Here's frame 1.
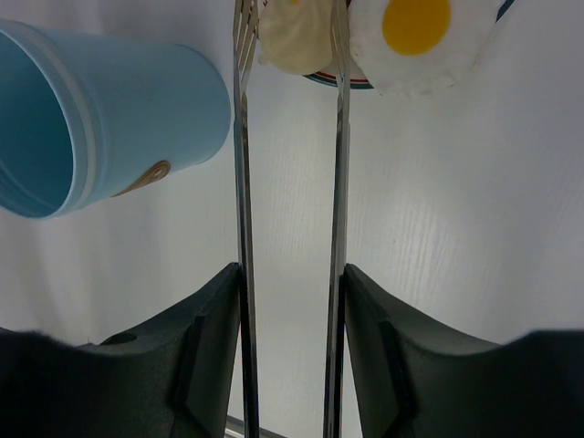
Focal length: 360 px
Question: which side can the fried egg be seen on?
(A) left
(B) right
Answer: (B) right

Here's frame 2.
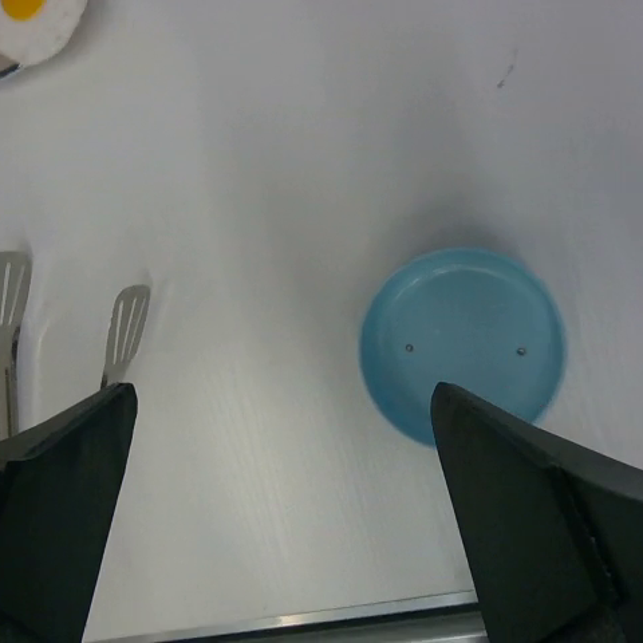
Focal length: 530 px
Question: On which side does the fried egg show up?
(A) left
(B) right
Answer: (A) left

